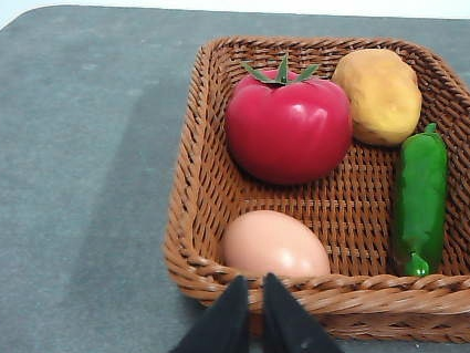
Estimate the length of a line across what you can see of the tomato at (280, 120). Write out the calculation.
True span ~ 8.2 cm
Edge pixels: (231, 99), (347, 149)
Span in pixels = sqrt((347 - 231)**2 + (149 - 99)**2) = 126 px
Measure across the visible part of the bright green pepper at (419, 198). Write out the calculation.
True span ~ 2.8 cm
Edge pixels: (396, 197), (445, 201)
Span in pixels = sqrt((445 - 396)**2 + (201 - 197)**2) = 49 px
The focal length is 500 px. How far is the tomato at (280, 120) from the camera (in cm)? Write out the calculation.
Depth = focal length * true span / span in pixels = 500 * 8.2 / 126 = 32.5 cm
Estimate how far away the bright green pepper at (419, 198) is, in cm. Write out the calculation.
Depth = focal length * true span / span in pixels = 500 * 2.8 / 49 = 28.6 cm
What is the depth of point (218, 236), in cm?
26.4
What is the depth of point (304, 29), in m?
0.653
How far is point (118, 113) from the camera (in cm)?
43.7
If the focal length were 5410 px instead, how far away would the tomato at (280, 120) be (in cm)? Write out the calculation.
Depth = focal length * true span / span in pixels = 5410 * 8.2 / 126 = 352.1 cm
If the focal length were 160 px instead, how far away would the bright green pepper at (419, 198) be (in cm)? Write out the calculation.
Depth = focal length * true span / span in pixels = 160 * 2.8 / 49 = 9.1 cm
